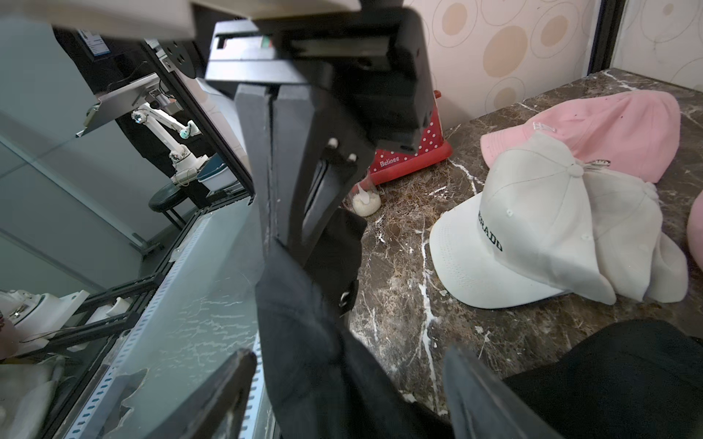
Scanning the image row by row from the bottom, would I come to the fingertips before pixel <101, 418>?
no
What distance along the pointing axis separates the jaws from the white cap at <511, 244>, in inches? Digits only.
7
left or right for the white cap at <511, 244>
right
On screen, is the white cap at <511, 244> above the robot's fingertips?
yes
